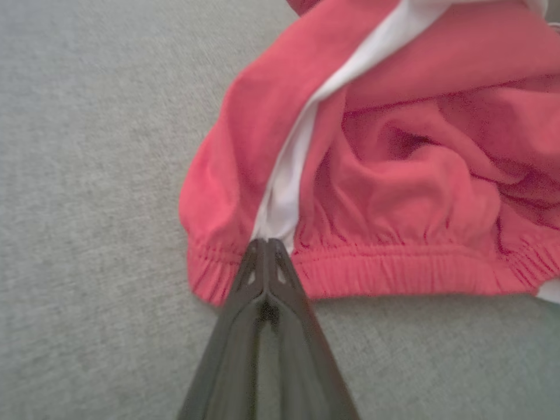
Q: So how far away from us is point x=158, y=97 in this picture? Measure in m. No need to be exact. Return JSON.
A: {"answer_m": 0.13}
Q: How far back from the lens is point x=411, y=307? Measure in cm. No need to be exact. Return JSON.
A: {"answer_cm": 11}
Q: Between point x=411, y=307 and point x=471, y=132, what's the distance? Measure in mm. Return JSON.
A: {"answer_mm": 78}
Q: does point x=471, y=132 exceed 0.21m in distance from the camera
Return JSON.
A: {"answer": false}
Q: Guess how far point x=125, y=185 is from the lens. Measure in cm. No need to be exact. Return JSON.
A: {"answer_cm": 11}
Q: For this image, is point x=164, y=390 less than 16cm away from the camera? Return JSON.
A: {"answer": true}
